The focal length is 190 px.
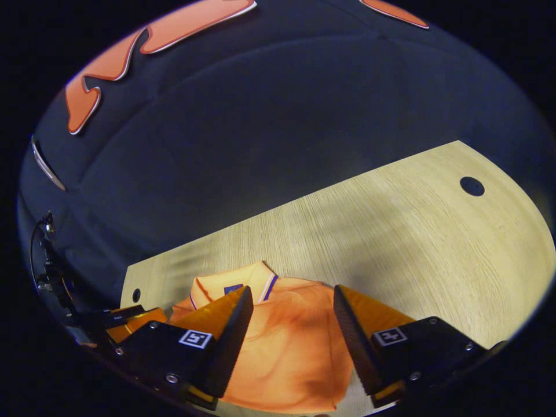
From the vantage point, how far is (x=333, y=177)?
324 mm

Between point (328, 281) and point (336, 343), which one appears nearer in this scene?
point (336, 343)

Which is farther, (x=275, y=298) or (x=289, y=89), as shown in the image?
(x=275, y=298)

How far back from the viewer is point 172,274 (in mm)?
350

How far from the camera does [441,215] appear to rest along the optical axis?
0.199 metres

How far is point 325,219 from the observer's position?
0.294m

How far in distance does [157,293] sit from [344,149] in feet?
1.675

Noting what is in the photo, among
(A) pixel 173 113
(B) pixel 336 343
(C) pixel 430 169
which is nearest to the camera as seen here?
(B) pixel 336 343

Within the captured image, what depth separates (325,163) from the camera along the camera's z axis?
0.961ft

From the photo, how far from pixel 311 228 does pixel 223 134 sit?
20.8 cm

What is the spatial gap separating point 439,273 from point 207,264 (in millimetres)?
381

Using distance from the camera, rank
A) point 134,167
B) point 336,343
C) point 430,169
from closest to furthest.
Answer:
point 336,343
point 134,167
point 430,169

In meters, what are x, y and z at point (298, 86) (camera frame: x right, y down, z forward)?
(0.023, -0.171, 0.182)

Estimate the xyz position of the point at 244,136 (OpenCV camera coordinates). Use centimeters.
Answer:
(-4.6, -11.1, 23.5)

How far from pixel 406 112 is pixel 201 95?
11.97 inches

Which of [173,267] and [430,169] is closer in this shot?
[430,169]

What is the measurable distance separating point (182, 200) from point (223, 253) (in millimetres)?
137

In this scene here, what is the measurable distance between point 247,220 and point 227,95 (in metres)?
0.266

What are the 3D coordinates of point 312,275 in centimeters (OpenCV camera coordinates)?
(4.6, 10.3, 23.1)

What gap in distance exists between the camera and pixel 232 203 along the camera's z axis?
0.337 m

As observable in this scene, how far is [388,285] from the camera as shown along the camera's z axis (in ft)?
0.580

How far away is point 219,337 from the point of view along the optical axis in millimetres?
72

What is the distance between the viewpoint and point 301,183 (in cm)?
32.6
